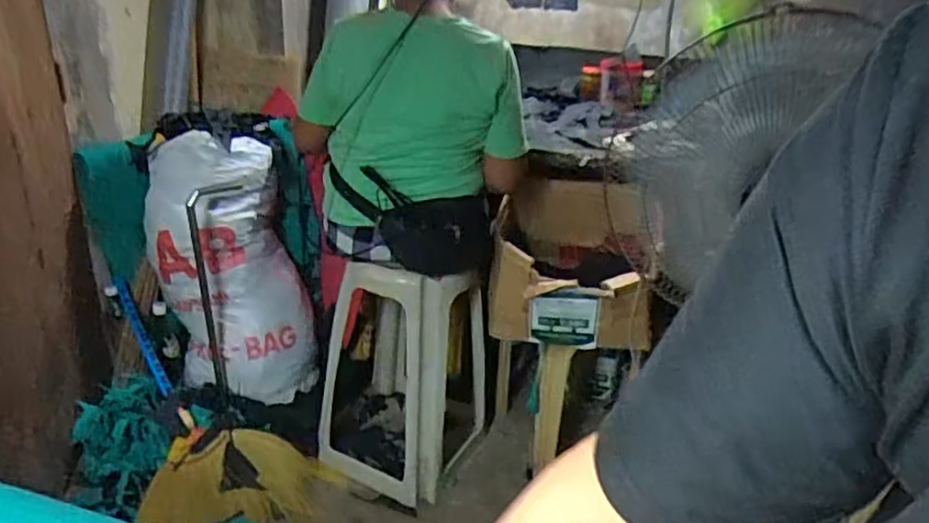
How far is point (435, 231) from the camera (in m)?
1.364
